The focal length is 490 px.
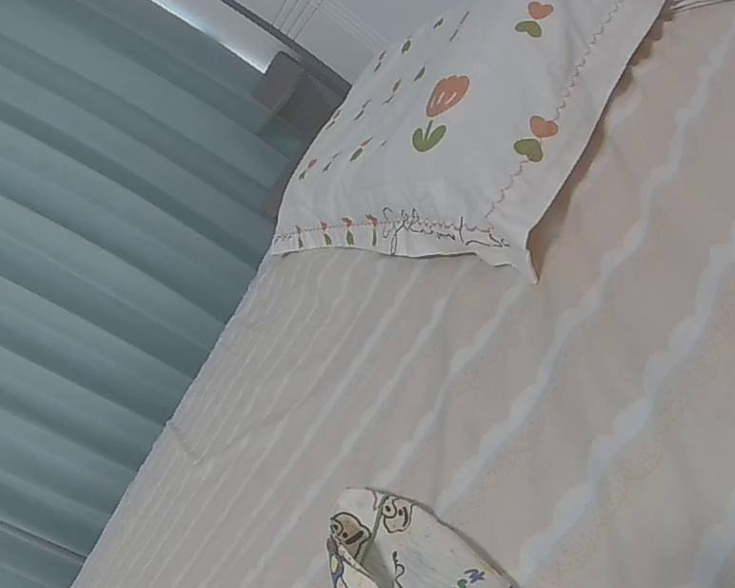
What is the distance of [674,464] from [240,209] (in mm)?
1430

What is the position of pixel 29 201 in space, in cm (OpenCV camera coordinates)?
(-92.0, -32.2, 123.2)

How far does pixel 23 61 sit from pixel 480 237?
57.21 inches

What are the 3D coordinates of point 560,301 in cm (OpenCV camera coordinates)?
(13.0, 0.0, 33.9)

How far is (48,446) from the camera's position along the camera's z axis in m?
1.27

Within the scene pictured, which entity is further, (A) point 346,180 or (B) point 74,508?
(B) point 74,508

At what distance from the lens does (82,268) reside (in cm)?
130.4

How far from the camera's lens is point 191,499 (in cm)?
67.6

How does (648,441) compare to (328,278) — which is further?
(328,278)

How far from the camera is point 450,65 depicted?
0.48 meters

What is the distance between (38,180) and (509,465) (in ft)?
4.77

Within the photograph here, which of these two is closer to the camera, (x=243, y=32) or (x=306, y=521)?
(x=306, y=521)

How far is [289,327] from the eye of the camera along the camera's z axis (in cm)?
74.8

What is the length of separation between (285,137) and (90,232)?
645 millimetres

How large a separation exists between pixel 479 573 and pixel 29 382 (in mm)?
1471

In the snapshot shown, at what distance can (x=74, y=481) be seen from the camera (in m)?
1.31

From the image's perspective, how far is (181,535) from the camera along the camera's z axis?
0.63 m

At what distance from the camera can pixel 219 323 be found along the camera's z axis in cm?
147.9

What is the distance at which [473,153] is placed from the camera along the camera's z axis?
41.1 centimetres

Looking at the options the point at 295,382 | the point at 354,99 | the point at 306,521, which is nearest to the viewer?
the point at 306,521

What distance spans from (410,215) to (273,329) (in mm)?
398

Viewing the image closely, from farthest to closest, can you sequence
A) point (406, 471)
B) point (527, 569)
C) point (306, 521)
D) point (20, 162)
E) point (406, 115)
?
1. point (20, 162)
2. point (406, 115)
3. point (306, 521)
4. point (406, 471)
5. point (527, 569)

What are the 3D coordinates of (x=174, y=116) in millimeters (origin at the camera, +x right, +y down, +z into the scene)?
(-533, -543, 1404)
